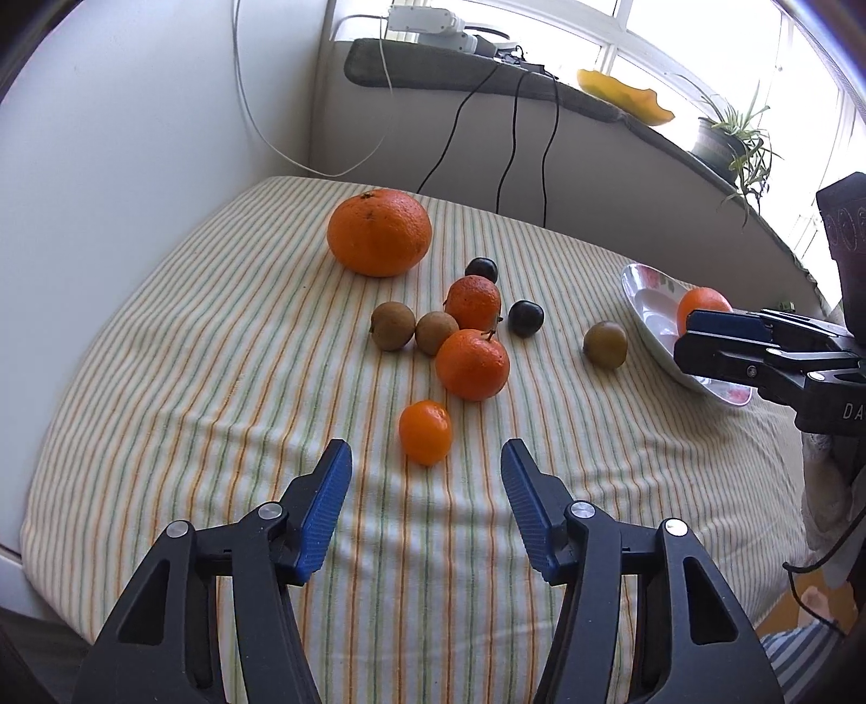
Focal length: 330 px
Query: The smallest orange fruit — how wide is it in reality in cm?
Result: 2.3 centimetres
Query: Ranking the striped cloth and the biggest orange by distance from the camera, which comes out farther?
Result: the biggest orange
